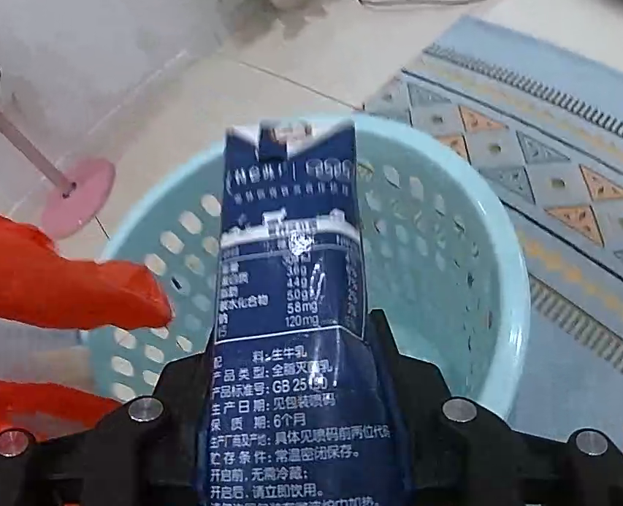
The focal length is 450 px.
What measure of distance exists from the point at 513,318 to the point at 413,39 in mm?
1404

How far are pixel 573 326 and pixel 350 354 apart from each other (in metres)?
0.407

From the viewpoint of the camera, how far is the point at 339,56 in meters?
1.417

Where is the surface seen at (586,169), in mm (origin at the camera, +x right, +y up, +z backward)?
(341, 97, -475)

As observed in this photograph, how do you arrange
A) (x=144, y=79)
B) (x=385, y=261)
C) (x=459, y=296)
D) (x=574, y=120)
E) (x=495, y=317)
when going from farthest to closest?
1. (x=144, y=79)
2. (x=574, y=120)
3. (x=385, y=261)
4. (x=459, y=296)
5. (x=495, y=317)

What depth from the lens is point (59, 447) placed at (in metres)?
0.071

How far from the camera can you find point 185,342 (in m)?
0.344

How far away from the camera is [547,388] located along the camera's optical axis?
0.379 meters

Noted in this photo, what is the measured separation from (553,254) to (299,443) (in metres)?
0.456

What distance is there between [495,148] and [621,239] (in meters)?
0.205

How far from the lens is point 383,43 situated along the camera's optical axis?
138.1 centimetres

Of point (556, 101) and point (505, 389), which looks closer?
point (505, 389)

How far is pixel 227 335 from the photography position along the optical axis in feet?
0.295

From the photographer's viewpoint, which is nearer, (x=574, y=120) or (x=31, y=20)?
(x=574, y=120)

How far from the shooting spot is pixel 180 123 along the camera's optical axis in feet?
5.007

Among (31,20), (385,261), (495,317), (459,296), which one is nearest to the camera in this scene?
(495,317)

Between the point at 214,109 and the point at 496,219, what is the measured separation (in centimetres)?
144.4

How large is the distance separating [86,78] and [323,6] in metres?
1.000

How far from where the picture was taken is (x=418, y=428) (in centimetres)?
8.1

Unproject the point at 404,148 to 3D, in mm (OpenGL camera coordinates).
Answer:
(55, 61, -256)

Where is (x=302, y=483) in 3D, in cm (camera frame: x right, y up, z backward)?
(-0.1, -4.2, -7.4)

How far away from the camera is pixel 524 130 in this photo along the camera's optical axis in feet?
1.766
